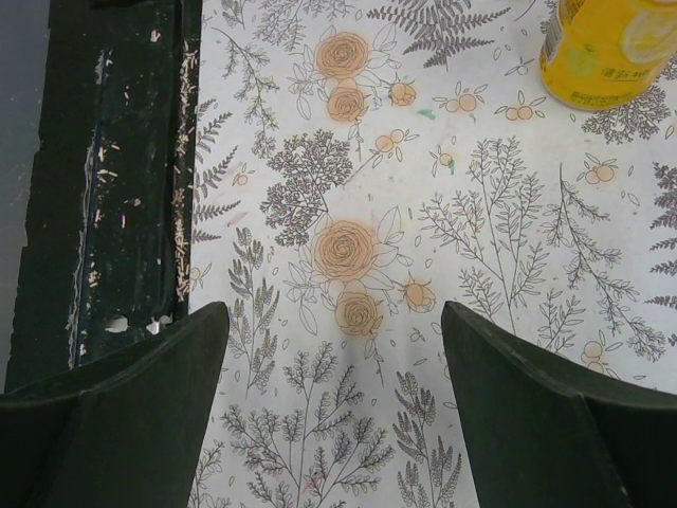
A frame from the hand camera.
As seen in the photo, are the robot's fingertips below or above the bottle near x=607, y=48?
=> below
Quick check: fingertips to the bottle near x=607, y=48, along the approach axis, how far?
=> 13.6 cm
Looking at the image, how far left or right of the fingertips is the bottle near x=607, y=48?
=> 13.8 cm to the right
